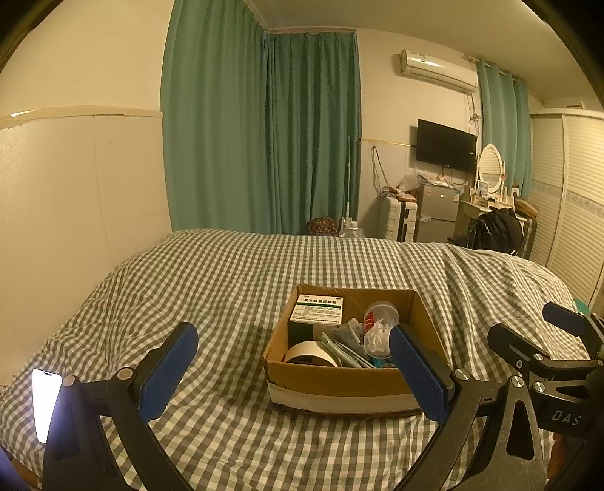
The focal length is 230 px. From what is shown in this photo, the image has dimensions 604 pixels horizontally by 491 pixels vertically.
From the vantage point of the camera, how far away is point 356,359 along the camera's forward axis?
0.275m

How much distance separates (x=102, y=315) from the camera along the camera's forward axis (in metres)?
0.371

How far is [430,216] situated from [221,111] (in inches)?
70.78

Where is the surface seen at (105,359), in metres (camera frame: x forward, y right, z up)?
(0.296, -0.350, -0.189)

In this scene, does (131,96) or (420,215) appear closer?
(131,96)

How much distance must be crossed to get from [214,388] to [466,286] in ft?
1.890

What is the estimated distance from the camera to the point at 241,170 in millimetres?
1466

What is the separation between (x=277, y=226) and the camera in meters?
2.406

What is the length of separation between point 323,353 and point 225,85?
1494mm

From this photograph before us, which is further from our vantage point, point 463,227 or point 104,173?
point 463,227

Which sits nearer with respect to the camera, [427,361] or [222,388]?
[427,361]

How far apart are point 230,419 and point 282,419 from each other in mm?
67

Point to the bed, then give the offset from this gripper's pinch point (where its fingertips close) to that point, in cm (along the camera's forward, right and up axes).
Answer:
(211,272), offset (42.8, -20.5, 0.0)

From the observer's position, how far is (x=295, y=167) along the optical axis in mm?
2197

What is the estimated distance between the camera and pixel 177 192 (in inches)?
34.65

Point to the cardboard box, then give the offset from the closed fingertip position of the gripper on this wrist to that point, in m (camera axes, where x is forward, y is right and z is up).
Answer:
(340, 381), offset (0.071, 0.046, -0.085)

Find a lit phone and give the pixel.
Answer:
(46, 403)

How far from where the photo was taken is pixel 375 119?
73.27 inches

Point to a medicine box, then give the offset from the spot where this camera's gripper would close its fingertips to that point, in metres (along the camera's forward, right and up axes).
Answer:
(318, 307), offset (0.207, 0.038, -0.038)

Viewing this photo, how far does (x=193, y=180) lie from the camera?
3.309 ft

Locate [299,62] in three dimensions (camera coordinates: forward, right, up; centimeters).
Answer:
(175.3, 5.9, 200.5)
